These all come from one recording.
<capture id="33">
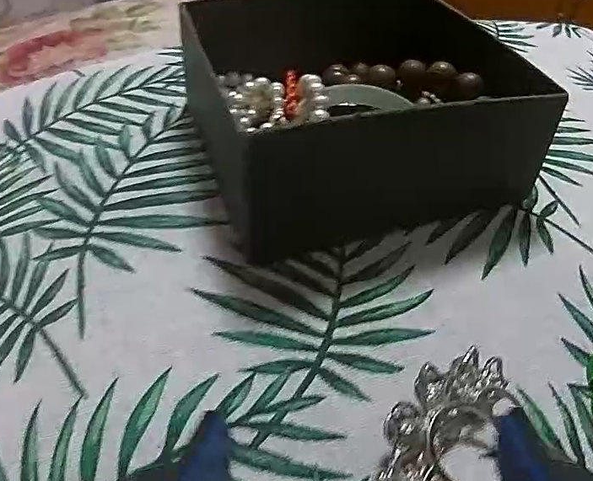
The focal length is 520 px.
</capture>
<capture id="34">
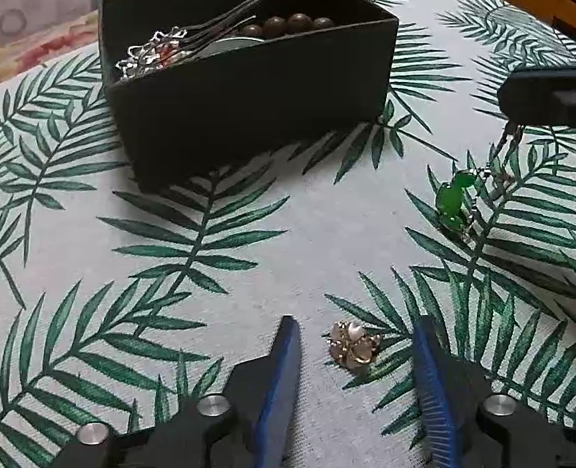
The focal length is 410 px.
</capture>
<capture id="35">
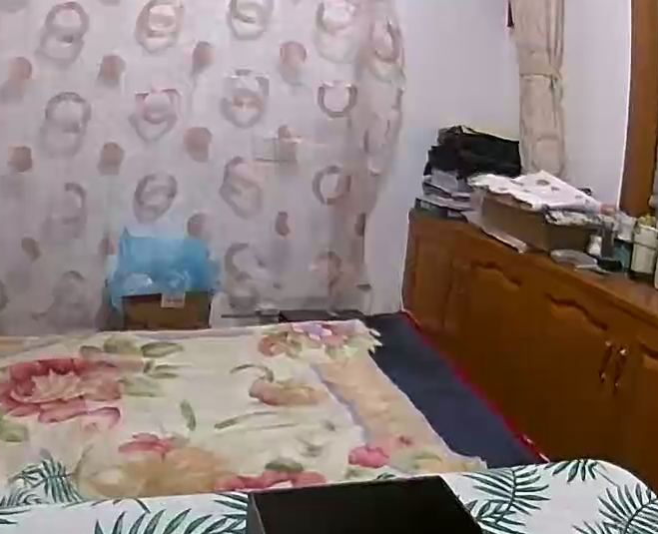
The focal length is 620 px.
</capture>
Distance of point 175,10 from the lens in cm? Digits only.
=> 199.8
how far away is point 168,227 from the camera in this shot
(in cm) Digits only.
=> 216.1
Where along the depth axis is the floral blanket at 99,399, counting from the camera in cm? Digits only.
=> 112.2
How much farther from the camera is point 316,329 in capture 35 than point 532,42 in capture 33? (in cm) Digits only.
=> 123.7
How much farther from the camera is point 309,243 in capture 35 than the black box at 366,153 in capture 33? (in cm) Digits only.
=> 217.0
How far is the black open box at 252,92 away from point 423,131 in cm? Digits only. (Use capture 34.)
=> 9.2
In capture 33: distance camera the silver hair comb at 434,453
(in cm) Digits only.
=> 12.9
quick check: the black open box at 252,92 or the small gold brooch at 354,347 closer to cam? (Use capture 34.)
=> small gold brooch
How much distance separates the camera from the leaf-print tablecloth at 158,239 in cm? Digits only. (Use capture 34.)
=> 16.0
